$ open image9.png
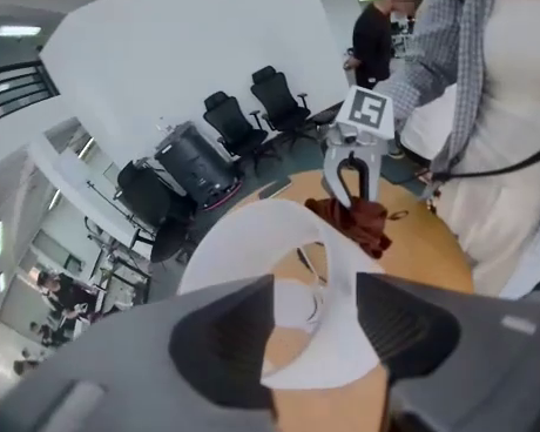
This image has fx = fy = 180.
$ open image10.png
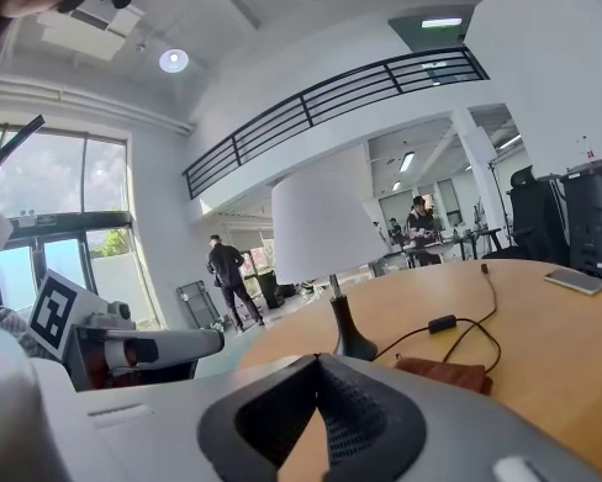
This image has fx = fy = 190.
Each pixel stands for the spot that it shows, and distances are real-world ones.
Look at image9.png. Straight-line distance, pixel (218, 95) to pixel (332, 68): 1.68 metres.
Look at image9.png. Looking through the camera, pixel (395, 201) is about 0.43 metres away.
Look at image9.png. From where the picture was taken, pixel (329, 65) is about 1.87 metres away.
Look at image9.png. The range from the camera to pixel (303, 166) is 1.90 metres.
